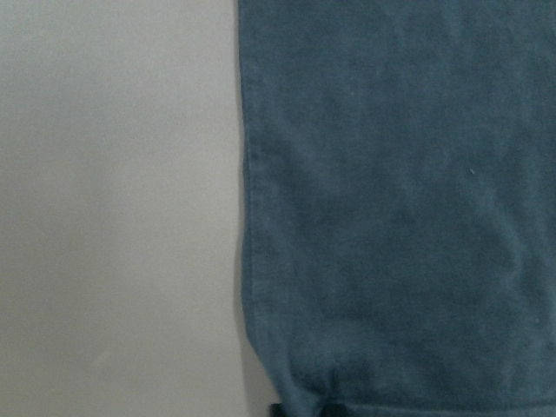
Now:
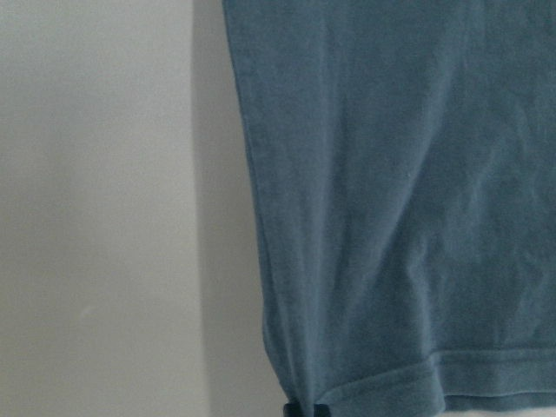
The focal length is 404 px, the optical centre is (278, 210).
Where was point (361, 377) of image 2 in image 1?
out of view
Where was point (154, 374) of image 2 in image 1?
out of view
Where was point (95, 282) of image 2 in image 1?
[115, 320]
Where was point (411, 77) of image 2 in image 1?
[495, 58]
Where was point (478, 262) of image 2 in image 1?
out of view
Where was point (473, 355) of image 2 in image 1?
out of view
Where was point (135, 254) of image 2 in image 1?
[161, 284]
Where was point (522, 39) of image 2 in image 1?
out of view
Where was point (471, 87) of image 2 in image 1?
out of view
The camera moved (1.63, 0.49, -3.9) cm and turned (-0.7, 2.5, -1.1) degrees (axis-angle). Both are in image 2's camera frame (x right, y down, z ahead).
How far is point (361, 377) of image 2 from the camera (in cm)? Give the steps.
Match in image 1: out of view, so can't triangulate
Estimated depth ≈ 19.3 cm
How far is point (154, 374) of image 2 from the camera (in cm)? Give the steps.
Match in image 1: out of view, so can't triangulate
Estimated depth ≈ 19.4 cm
